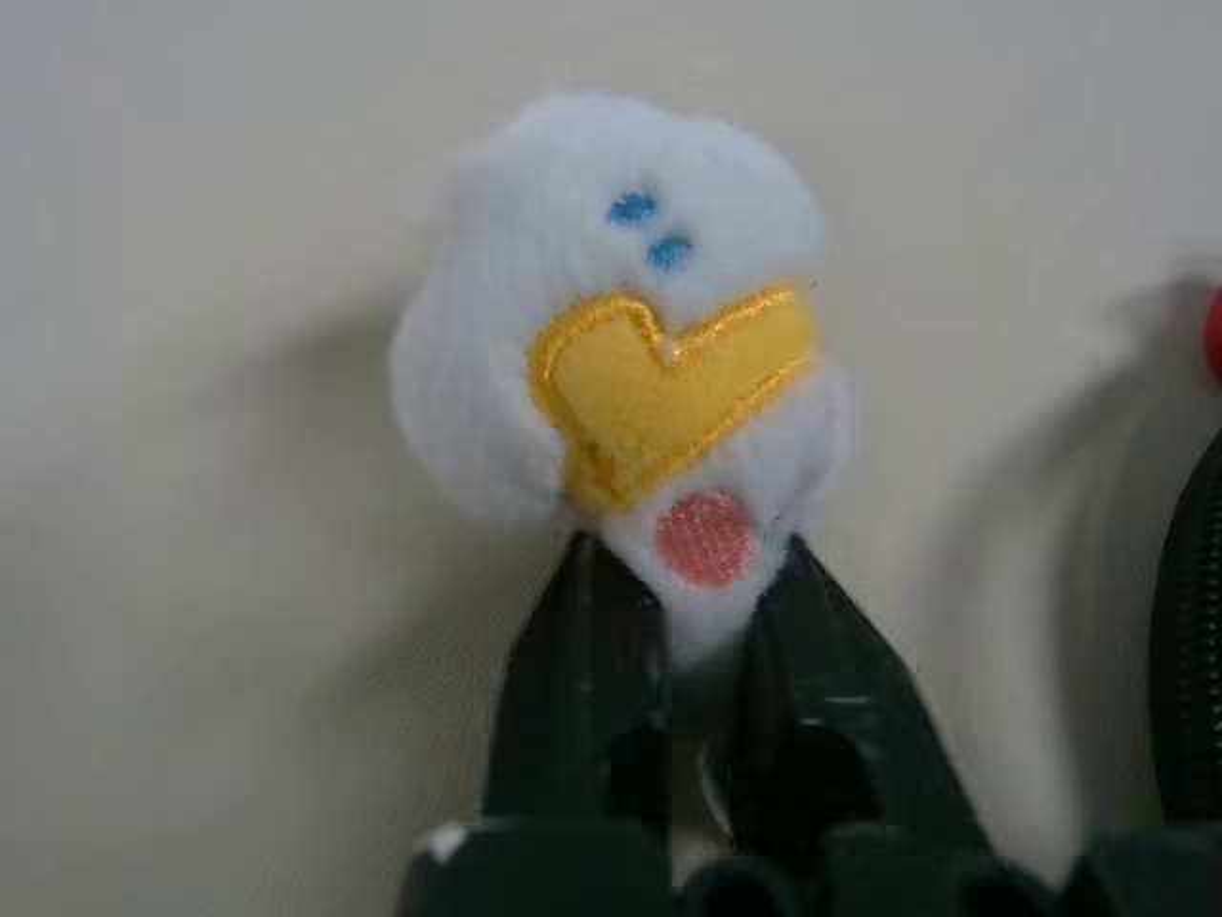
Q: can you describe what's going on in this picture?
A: a dark two-fingered gripper is at the bottom edge of a small white plush with blue stitched eyes, a yellow patch and a pink round spot. it's over a plain pale surface with soft shadows. at the right edge you can see part of a black curved object and a bit of something red.
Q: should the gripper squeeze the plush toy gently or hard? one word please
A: gently
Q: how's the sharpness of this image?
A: a bit soft and blurry
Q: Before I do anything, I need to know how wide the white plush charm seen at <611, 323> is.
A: 5.2 cm
